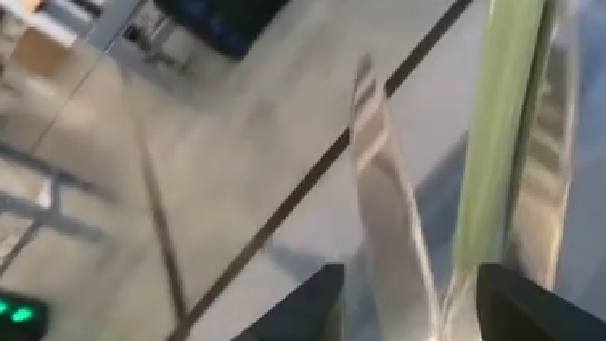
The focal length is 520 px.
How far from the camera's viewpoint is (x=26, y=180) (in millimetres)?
3187

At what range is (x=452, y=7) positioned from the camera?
1.622m

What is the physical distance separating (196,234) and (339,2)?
1.103 m

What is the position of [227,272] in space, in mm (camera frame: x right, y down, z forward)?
(-254, 352, 1814)

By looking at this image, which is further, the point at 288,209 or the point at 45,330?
the point at 45,330

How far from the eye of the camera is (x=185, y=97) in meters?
2.868

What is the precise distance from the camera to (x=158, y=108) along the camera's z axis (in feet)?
10.099

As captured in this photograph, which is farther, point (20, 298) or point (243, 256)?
point (20, 298)

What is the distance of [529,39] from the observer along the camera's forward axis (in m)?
0.147

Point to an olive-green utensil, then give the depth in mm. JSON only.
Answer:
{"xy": [508, 108], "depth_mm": 149}

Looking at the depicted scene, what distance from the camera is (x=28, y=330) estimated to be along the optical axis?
267.5 cm

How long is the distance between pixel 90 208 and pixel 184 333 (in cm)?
152.2

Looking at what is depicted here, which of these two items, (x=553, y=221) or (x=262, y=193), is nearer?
(x=553, y=221)

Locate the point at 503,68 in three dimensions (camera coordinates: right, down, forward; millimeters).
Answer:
(60, -30, 151)

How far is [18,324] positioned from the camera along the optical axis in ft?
8.683

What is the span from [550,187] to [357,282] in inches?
4.88

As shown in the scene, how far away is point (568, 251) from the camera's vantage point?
0.189 metres

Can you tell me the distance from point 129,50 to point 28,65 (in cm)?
229.3
